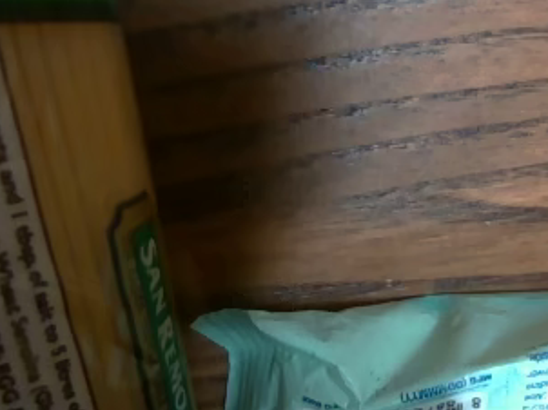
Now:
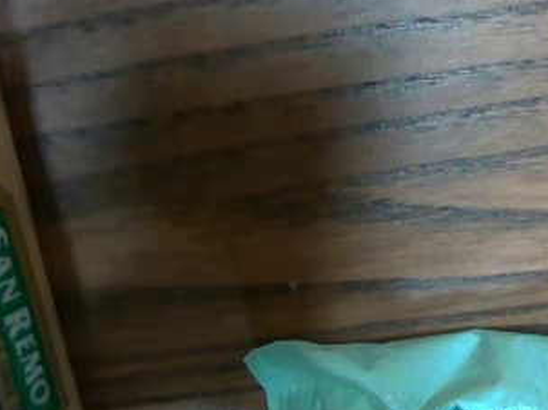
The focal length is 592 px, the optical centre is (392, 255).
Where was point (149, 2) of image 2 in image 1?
[277, 8]
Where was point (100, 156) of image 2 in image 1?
[219, 161]
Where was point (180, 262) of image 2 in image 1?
[289, 265]
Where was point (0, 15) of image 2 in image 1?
[128, 17]
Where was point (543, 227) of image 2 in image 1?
out of view
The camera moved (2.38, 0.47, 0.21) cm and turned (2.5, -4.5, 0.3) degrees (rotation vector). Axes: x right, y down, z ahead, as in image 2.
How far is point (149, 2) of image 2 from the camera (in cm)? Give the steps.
Same point in image 1: (277, 8)
Lens distortion: small
Corrected for the turn = (277, 8) rotated by (-2.5, 4.5, -0.3) degrees = (325, 41)
Shift in x = 325 - 149 = 176 px
Pixels from centre = 325 - 392 = -67 px
Depth = (focal length * move right - pixels from centre * move ahead) / shift = (592 * 2.38 - (-67) * 0.21) / 176 = (1408.96 - (-14.07)) / 176 = 1423.03 / 176 = 8.1 cm
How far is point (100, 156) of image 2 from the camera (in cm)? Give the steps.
Same point in image 1: (219, 161)
Lens distortion: small
Corrected for the turn = (219, 161) rotated by (-2.5, 4.5, -0.3) degrees = (269, 190)
Shift in x = 269 - 100 = 169 px
Pixels from centre = 269 - 392 = -123 px
Depth = (focal length * move right - pixels from centre * move ahead) / shift = (592 * 2.38 - (-123) * 0.21) / 169 = (1408.96 - (-25.83)) / 169 = 1434.79 / 169 = 8.5 cm
